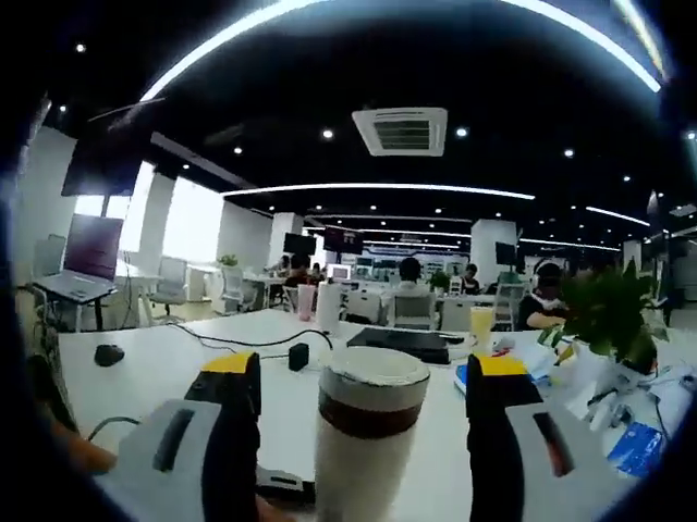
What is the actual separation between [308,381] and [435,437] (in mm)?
311

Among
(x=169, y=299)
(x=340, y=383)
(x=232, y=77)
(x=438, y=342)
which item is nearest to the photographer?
(x=340, y=383)

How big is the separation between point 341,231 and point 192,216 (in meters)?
3.629

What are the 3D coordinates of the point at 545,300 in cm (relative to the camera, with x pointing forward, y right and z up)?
(115.9, 124.7, -32.1)

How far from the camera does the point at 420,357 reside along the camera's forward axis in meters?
0.651

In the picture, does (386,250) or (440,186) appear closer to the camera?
(440,186)

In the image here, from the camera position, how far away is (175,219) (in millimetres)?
3638

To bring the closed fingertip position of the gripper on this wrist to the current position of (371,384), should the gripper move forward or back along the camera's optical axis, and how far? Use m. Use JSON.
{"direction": "back", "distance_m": 0.041}

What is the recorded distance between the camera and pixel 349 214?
585.4 centimetres

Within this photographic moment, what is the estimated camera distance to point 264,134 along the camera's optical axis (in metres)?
2.887

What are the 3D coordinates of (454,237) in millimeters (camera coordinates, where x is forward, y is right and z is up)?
(5493, 2388, 400)

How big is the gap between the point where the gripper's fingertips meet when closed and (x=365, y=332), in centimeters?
78.0

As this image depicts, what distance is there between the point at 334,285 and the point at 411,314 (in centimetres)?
152.5

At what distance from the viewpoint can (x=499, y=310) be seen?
235.5 centimetres

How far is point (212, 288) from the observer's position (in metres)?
3.512

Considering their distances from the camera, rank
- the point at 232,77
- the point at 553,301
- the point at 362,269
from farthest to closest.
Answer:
the point at 362,269, the point at 232,77, the point at 553,301

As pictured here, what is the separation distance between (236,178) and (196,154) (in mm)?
1256

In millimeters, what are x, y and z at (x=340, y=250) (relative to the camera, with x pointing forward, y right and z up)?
(3196, -280, 38)

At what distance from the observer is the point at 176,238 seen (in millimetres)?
3692

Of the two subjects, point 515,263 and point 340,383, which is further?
point 515,263

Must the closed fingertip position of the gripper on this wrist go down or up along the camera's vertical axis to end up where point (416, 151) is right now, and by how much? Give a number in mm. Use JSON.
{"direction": "up", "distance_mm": 1345}

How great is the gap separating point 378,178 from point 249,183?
9.318ft

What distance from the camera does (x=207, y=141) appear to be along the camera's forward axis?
289.2 cm

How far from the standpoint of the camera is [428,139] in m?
2.359

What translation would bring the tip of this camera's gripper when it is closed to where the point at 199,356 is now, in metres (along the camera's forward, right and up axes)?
(0.325, -0.436, -0.217)

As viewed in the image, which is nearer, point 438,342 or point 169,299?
point 438,342

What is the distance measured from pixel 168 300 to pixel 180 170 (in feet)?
10.236
